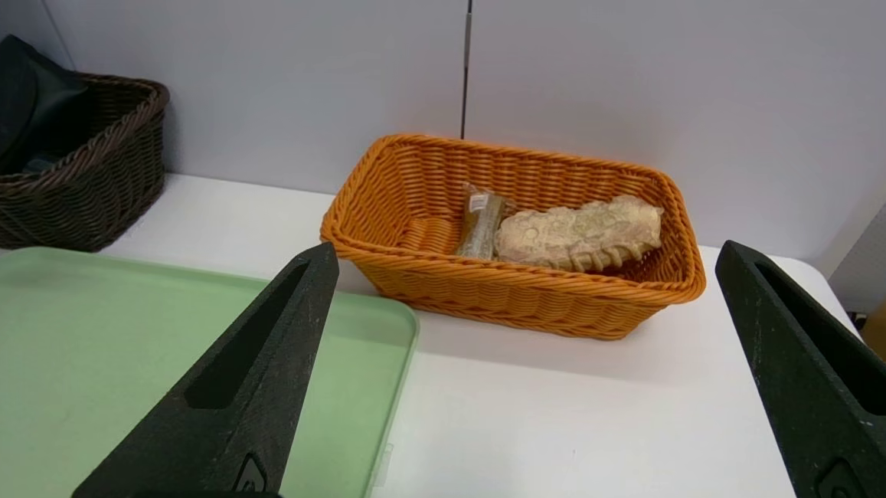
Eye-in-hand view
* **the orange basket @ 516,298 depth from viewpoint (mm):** 393
